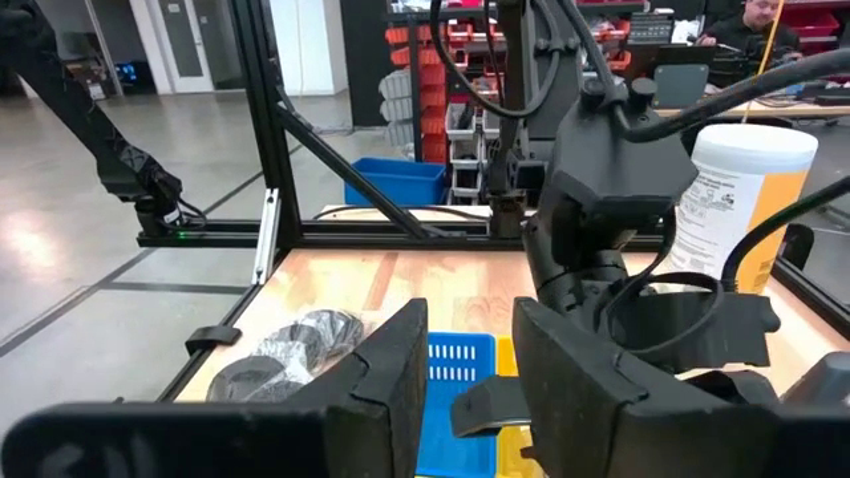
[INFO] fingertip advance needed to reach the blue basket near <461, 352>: 11 in.
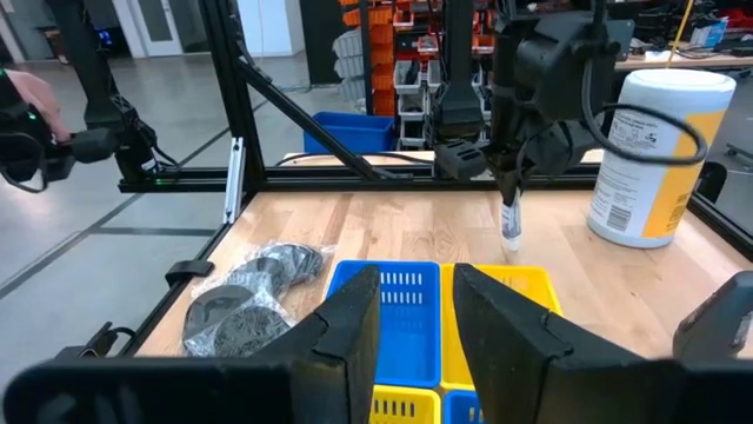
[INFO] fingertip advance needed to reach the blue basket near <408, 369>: 8 in.
